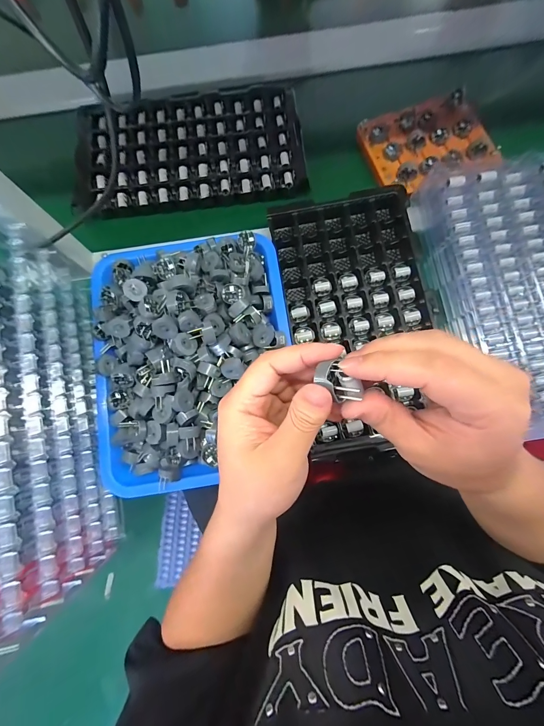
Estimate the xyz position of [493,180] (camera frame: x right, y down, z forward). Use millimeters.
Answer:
(301, -248, 410)

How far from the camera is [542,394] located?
36.9 cm

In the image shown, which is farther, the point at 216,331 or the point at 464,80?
the point at 464,80

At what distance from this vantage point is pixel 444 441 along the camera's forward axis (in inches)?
6.95

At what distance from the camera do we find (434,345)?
169mm

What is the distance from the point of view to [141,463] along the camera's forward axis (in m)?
0.381

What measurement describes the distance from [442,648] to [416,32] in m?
1.921

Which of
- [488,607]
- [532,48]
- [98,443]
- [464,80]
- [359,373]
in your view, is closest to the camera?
[359,373]

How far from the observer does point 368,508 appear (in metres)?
0.351

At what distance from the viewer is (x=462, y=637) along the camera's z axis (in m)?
0.219

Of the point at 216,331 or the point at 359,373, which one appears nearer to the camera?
the point at 359,373

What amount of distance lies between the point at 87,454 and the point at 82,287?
9.21 inches

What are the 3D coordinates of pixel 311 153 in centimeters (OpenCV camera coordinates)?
(23.7, -125.1, 179.9)

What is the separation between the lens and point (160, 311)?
1.193 feet

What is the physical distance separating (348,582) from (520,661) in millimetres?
121

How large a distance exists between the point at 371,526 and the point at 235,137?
598 millimetres

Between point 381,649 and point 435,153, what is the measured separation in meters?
0.631

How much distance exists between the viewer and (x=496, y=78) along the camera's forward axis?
115.7 centimetres

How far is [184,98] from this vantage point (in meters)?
0.504

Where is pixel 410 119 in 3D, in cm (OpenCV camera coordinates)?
(22.5, -39.3, 48.7)

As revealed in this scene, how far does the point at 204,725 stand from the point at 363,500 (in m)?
0.233

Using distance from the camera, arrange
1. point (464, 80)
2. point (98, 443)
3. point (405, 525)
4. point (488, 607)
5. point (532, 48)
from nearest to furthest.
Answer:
point (488, 607)
point (405, 525)
point (98, 443)
point (532, 48)
point (464, 80)
